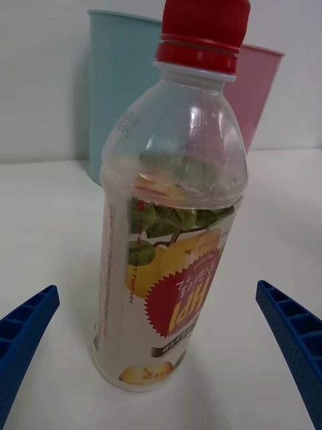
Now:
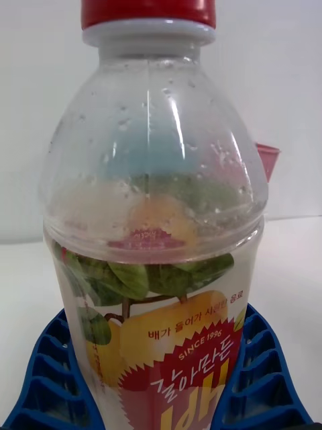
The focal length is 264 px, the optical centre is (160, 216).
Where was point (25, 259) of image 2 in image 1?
[10, 176]
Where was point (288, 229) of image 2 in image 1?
[282, 156]
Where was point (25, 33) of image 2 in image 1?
out of view
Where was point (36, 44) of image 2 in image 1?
out of view
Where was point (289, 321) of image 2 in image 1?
[287, 227]
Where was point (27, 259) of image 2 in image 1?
[12, 176]
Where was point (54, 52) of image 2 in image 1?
out of view
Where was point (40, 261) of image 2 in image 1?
[27, 177]
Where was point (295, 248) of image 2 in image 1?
[290, 172]
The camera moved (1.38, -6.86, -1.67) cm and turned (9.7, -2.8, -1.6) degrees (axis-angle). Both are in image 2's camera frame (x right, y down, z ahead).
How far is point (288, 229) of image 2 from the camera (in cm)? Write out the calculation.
Match in image 1: (282, 156)
Lens distortion: small
With the camera's turn undone = (282, 156) rotated by (-9.7, 2.8, 1.6) degrees = (296, 204)
Shift in y = 204 − 229 = -25 px
Pixels from centre = 204 − 216 = -12 px
Depth = (focal length × move down − pixels from centre × move ahead) ÷ shift = (264 × (-6.86) − (-12) × (-1.67)) ÷ (-25) = (-1811.04 − 20.04) ÷ (-25) = -1831.08 ÷ (-25) = 73.2 cm
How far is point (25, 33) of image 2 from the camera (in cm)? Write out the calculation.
Match in image 1: out of view, so can't triangulate
Depth ≈ 35.2 cm
